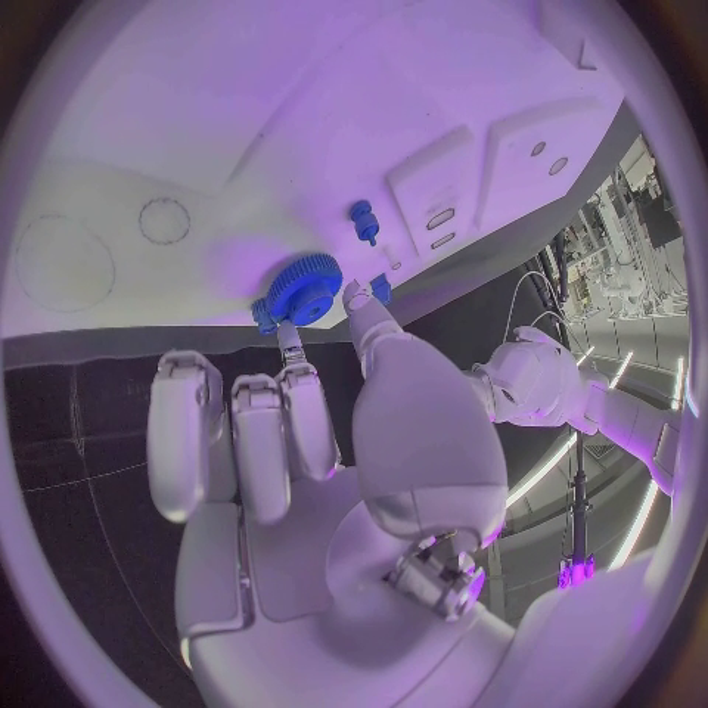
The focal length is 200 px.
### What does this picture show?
A pale robotic hand holds a blue toothed part by a white surface with other small blue parts on it, and more equipment is visible off to the right.

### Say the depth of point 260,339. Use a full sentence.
The image puts point 260,339 at a depth of 0.237 meters.

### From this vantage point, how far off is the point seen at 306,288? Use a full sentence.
The point seen at 306,288 has a depth from the camera of 0.129 meters.

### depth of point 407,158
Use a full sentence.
The range from the camera to point 407,158 is 0.080 meters.

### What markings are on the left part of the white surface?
It has two circular outlines, one larger than the other.

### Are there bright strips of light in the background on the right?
Yes, several bright strips of light can be seen there.

